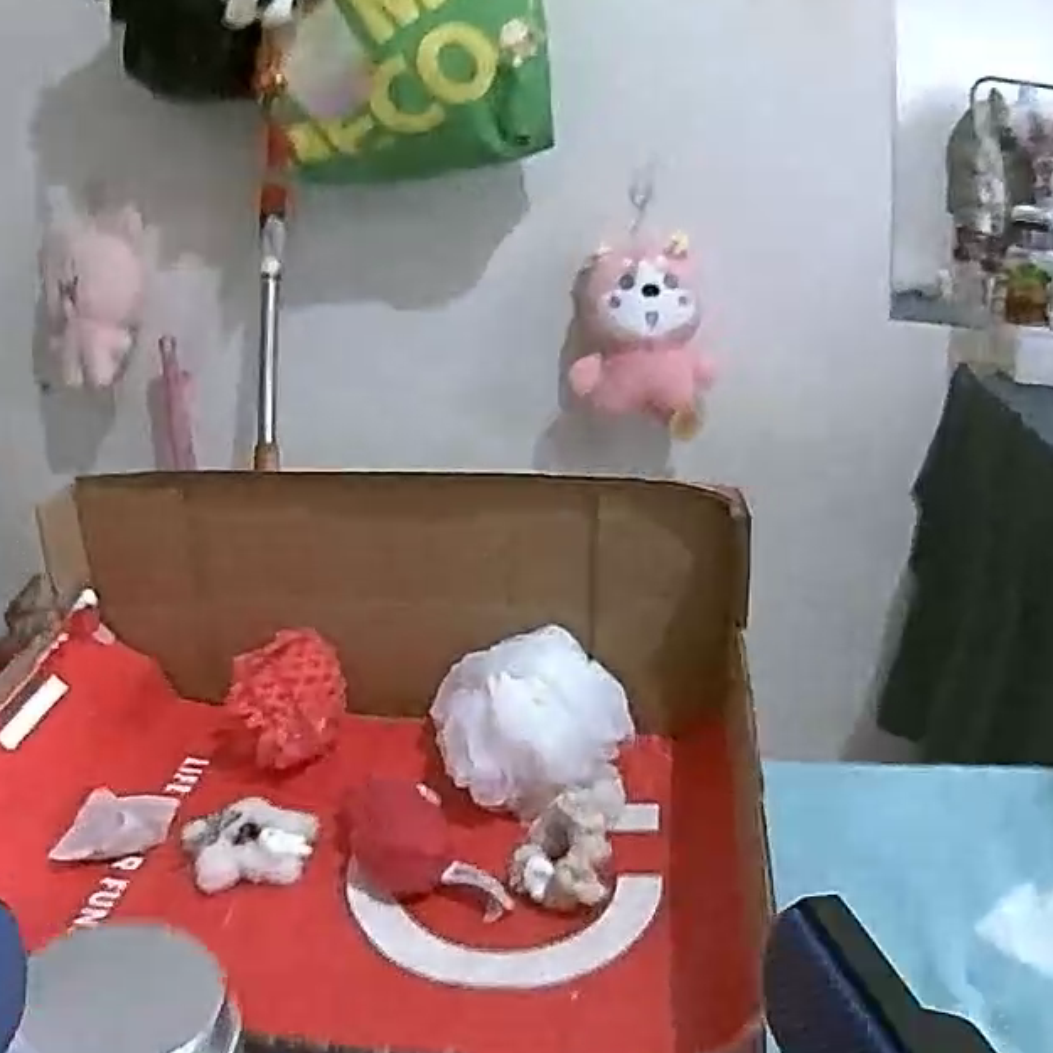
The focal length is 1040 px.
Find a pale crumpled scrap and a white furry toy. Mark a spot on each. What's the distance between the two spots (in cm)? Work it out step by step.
Pale crumpled scrap: at (112, 823), depth ≈ 46.3 cm
White furry toy: at (250, 848), depth ≈ 44.2 cm
Gap in the image plane ≈ 6.8 cm
Depth gap = 46.3 - 44.2 = 2.1 cm
Total distance = √(gap in the image plane² + depth gap²) = √(6.8² + 2.1²) = 7.1 cm
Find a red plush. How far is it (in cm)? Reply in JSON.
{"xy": [406, 839], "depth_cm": 42.4}
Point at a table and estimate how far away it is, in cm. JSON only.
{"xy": [954, 881], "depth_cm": 41.0}
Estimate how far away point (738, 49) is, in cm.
109.3
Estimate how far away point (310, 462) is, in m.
1.48
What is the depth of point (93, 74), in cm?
129.1
